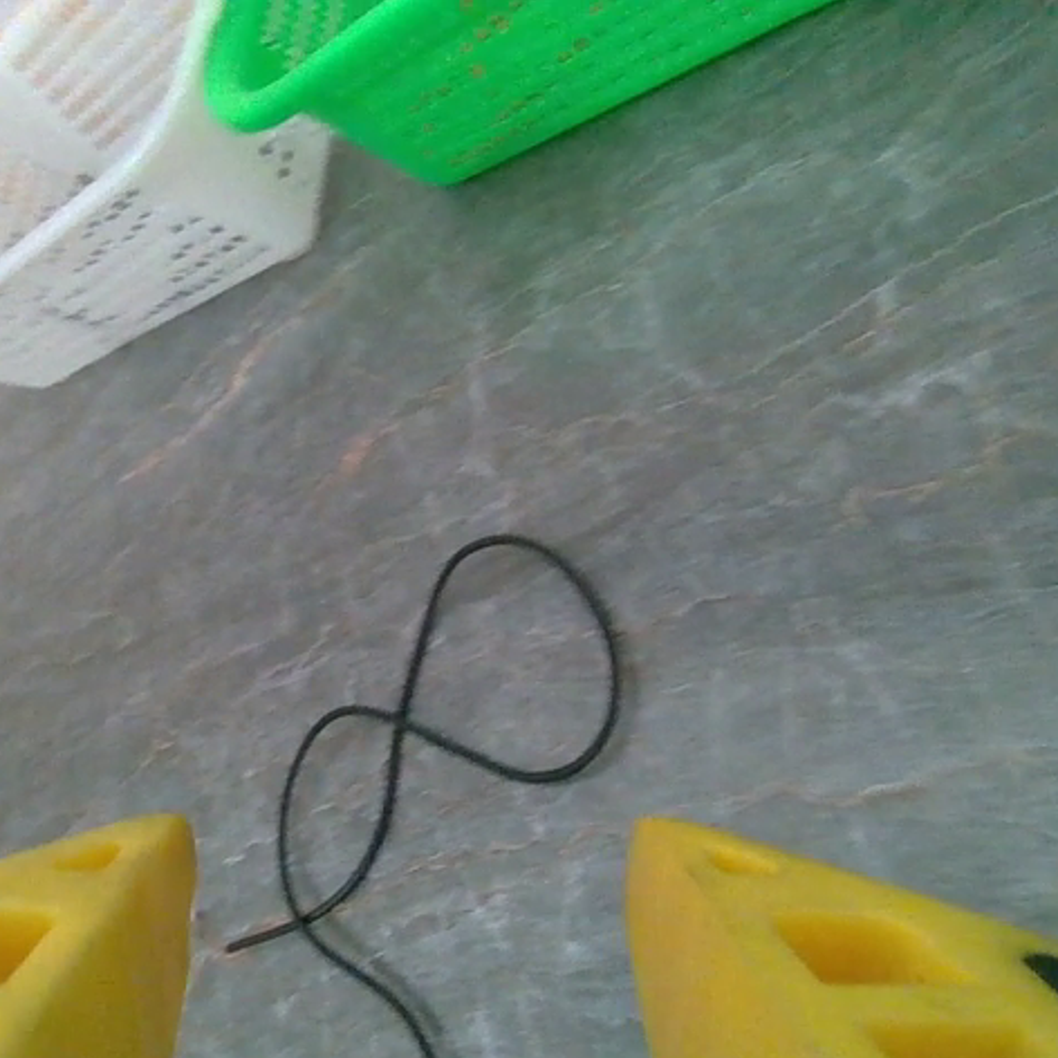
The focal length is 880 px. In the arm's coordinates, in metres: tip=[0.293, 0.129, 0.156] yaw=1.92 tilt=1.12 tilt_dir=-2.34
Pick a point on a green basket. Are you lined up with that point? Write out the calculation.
Green basket: at (442, 86)
Going straight down, the gripper lands at: (852, 925)
Offset right in the image ≈ -0.055 m
Offset up in the image ≈ 0.261 m
Image right, in the arm's axes = (cos(yaw), sin(yaw)) = (cos(1.92), sin(1.92)) = (-0.342, 0.940)
Image up, in the arm's axes = (-sin(yaw), cos(yaw)) = (-0.940, -0.342)
Move = offset right × image right + offset up × image up = -0.055 × (-0.342, 0.940) + 0.261 × (-0.940, -0.342) = (-0.227, -0.141) m
New position = tip + move = (0.293, 0.129) + (-0.227, -0.141) = (0.066, -0.012) m
Distance to move = √((-0.227)² + (-0.141)²) = 0.267 m
Lined up (within 0.02 m)? 0.267 ≥ 0.02, so no
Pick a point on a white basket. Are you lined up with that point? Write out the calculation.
White basket: at (90, 209)
Going straight down, the gripper lands at: (852, 925)
Offset right in the image ≈ -0.200 m
Offset up in the image ≈ 0.269 m
Image right, in the arm's axes = (cos(yaw), sin(yaw)) = (cos(1.92), sin(1.92)) = (-0.342, 0.940)
Image up, in the arm's axes = (-sin(yaw), cos(yaw)) = (-0.940, -0.342)
Move = offset right × image right + offset up × image up = -0.200 × (-0.342, 0.940) + 0.269 × (-0.940, -0.342) = (-0.184, -0.280) m
New position = tip + move = (0.293, 0.129) + (-0.184, -0.280) = (0.109, -0.151) m
Distance to move = √((-0.184)² + (-0.280)²) = 0.335 m
Lined up (within 0.02 m)? 0.335 ≥ 0.02, so no
